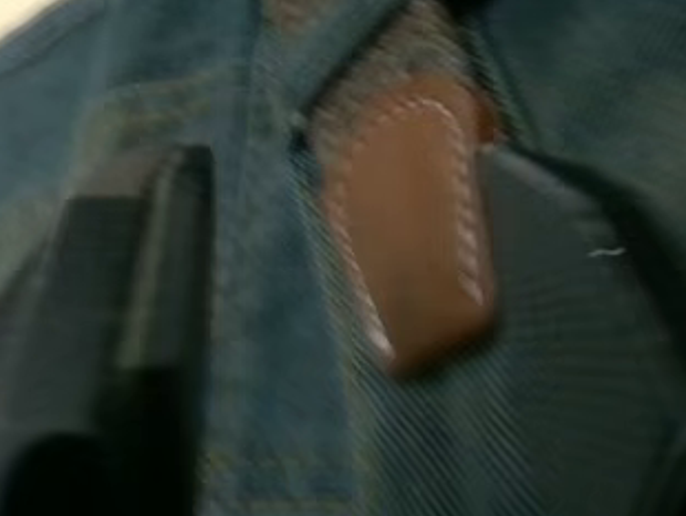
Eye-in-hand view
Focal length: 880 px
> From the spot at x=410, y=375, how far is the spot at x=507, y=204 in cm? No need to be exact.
Approx. 3 cm.
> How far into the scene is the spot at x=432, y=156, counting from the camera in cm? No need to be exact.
Approx. 12 cm.
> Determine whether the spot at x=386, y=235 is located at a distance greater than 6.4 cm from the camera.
Yes.
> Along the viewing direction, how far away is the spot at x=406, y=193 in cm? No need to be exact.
Approx. 12 cm.
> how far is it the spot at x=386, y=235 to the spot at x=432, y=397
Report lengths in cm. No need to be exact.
Approx. 2 cm.
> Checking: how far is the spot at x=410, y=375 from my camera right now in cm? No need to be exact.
Approx. 11 cm.
